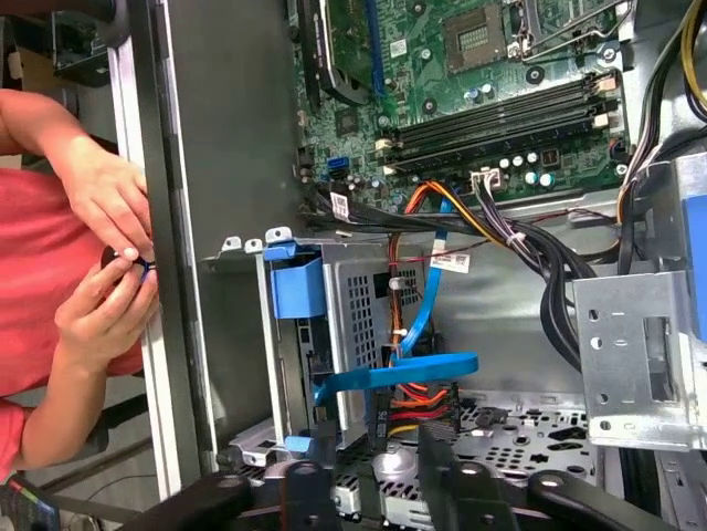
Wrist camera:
**Question:** point 360,186 vs point 99,438, which is further away
**Answer:** point 99,438

**Question:** Is point 476,334 more than 0.73 m from where the picture was taken? (Y/N)
**Answer:** N

**Question:** Let me know the depth of point 425,168. (in m) Digits only.
**Answer:** 0.328

**Question:** Is point 655,349 nearer to the camera than point 117,230, or the other way round?
**Answer:** point 655,349

**Question:** What's the distance from my viewpoint to point 249,311, in m? Digits only.
**Answer:** 0.314

**Question:** Please estimate how far point 360,186 lies from point 655,349. (in m) Digits only.
**Answer:** 0.251

